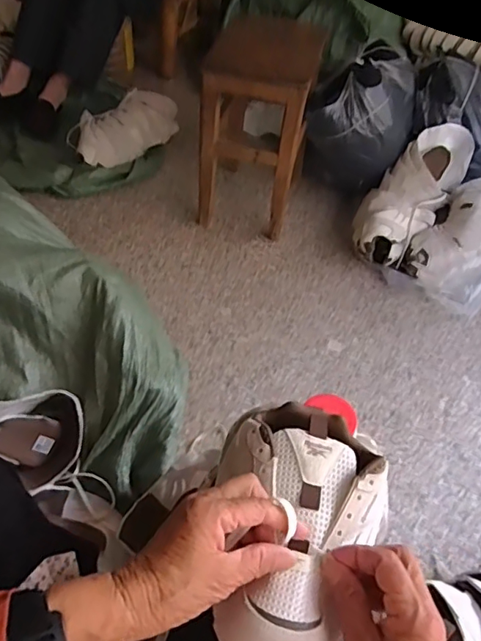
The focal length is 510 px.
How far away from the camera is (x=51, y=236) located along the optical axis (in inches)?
36.39

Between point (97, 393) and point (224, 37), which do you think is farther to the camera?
point (224, 37)

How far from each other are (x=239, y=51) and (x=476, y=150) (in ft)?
2.11

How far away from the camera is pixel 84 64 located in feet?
4.98

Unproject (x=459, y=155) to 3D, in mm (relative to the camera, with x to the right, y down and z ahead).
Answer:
(554, -417, 1297)

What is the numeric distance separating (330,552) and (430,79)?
1.31 m

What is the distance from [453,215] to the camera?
1253 mm

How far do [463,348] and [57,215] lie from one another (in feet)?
3.31

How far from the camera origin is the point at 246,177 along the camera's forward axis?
4.811 feet

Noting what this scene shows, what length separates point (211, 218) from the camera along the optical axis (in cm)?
133.6

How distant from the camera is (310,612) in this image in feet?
1.14

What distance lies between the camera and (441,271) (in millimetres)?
1175

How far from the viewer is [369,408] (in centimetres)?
100.4

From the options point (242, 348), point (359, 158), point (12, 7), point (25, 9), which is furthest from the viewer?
point (12, 7)

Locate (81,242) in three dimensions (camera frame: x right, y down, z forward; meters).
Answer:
(-0.381, -0.187, 1.225)

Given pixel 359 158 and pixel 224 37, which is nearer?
pixel 224 37

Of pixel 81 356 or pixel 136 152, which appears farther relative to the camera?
pixel 136 152

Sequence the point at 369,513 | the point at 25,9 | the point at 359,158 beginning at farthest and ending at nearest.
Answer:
the point at 25,9 > the point at 359,158 > the point at 369,513

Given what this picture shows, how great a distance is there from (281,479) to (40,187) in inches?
44.72

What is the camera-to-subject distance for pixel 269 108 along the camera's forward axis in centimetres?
171.5

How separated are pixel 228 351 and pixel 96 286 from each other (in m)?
0.33

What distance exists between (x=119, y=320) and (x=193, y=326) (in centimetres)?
27.7

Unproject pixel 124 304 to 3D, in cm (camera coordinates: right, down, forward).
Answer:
(-19.6, -2.7, 86.3)
